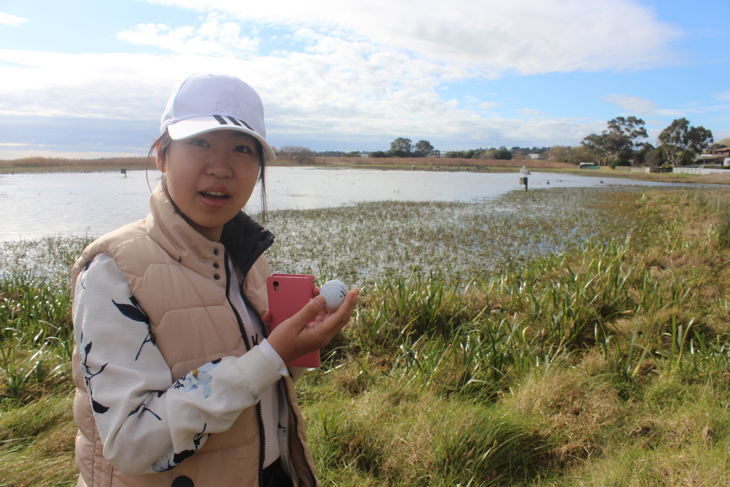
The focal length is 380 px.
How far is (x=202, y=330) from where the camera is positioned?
1.00 m

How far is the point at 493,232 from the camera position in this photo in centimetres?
1027

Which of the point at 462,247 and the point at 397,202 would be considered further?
the point at 397,202

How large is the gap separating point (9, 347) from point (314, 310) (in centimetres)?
353

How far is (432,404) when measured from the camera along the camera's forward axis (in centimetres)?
244

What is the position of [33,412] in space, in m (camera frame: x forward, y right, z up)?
(2.28, -1.97, -1.00)

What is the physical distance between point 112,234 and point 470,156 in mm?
79079

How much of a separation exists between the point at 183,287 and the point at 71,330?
3.72 m

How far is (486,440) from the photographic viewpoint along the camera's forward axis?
2.05 m

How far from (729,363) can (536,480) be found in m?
1.87

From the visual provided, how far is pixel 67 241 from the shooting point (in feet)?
28.3

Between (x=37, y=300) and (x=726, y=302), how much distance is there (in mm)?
7321

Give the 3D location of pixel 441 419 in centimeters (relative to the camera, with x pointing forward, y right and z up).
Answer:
(221, 44, -101)

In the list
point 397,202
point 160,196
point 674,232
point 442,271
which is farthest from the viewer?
point 397,202

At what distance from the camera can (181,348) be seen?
0.95m

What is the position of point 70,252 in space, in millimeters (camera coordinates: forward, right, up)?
(7777, -5978, -173)

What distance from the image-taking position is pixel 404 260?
755 cm

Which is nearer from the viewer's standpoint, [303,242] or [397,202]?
[303,242]

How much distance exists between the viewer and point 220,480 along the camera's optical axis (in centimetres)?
101

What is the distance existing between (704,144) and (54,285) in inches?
3091

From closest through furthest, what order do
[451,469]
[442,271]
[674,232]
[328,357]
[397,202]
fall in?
[451,469] → [328,357] → [442,271] → [674,232] → [397,202]

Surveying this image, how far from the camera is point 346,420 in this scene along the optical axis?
228 cm

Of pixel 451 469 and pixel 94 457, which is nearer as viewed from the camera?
pixel 94 457
